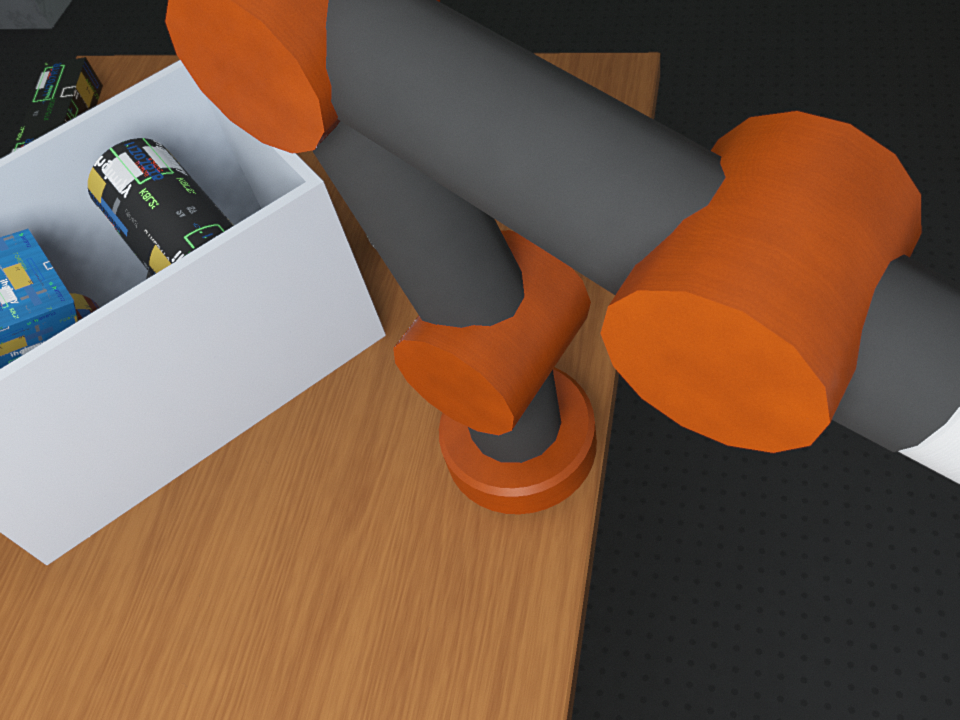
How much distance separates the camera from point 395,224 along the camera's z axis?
1.465ft

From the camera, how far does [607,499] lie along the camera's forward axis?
130.9cm

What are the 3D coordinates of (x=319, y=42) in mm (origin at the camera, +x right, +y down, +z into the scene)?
(-64, -126, 362)

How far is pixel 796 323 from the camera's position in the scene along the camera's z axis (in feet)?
0.905

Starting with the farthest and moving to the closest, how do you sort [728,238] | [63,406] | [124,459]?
[124,459] > [63,406] > [728,238]

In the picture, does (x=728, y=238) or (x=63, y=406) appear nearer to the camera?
(x=728, y=238)

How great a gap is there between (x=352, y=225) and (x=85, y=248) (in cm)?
22.0

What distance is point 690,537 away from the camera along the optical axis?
1.257 meters

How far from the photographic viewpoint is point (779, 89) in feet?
5.702

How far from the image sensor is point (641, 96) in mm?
846

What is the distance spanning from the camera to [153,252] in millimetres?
621

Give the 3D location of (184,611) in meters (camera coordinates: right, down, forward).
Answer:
(-0.202, 0.172, 0.621)

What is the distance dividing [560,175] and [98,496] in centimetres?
46.9

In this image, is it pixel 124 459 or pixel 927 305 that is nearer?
pixel 927 305

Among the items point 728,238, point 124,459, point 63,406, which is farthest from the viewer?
point 124,459

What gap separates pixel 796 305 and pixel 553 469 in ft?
1.104

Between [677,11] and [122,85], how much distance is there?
1.310 metres

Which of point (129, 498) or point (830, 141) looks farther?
point (129, 498)

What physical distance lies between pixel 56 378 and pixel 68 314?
9.2cm

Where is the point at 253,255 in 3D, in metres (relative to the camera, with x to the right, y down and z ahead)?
(-0.148, -0.068, 0.596)

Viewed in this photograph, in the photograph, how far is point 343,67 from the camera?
36.3cm

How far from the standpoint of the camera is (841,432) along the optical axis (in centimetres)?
131.1

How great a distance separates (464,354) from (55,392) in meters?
0.270
